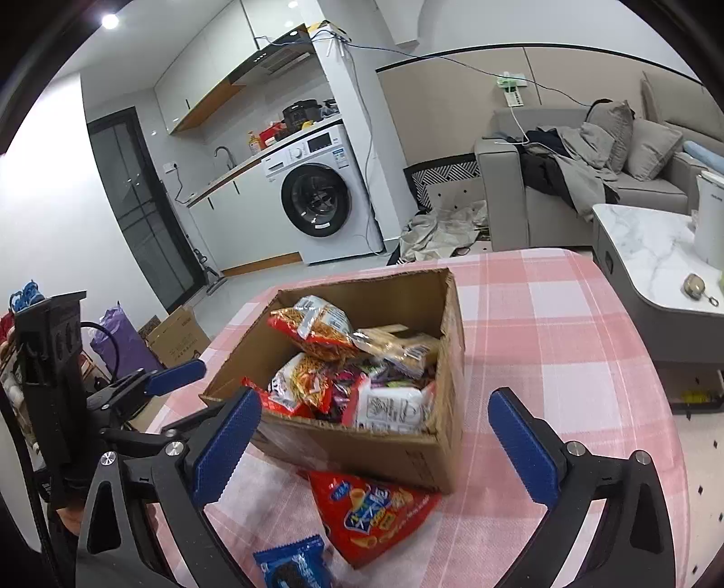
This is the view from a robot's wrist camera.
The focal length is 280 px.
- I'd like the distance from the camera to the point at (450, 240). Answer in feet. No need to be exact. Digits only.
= 5
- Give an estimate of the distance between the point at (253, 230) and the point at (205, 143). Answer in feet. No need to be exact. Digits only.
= 5
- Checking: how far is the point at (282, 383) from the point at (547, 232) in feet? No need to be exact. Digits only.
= 4
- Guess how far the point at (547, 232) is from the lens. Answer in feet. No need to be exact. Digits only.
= 4
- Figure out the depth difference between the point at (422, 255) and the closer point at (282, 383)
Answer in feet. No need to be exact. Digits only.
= 4
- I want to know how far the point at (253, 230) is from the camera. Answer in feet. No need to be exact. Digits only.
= 7
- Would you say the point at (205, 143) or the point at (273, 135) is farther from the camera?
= point at (205, 143)
